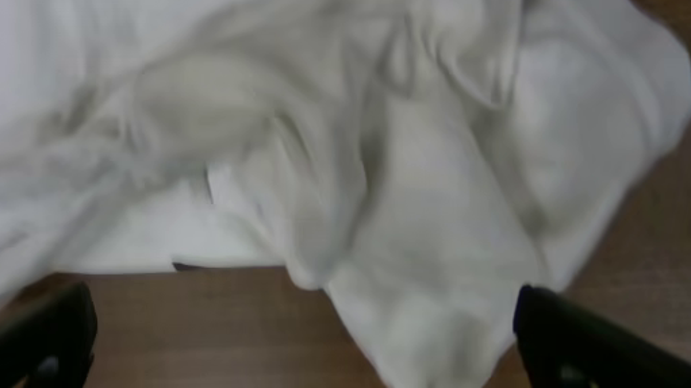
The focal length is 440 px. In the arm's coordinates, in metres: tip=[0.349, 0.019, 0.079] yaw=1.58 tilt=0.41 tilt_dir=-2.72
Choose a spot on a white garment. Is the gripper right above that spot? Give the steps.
White garment: at (354, 92)
Where the gripper would land: (351, 214)
Offset right in the image ≈ 0.003 m
Offset up in the image ≈ 0.050 m
Image right, in the arm's axes = (cos(yaw), sin(yaw)) = (cos(1.58), sin(1.58)) = (-0.009, 1.000)
Image up, in the arm's axes = (-sin(yaw), cos(yaw)) = (-1.000, -0.009)
Move = offset right × image right + offset up × image up = 0.003 × (-0.009, 1.000) + 0.050 × (-1.000, -0.009) = (-0.050, 0.003) m
New position = tip + move = (0.349, 0.019) + (-0.050, 0.003) = (0.299, 0.022) m
Length of the move = √((-0.050)² + 0.003²) = 0.050 m
Lined up (within 0.02 m)? 0.050 ≥ 0.02, so no
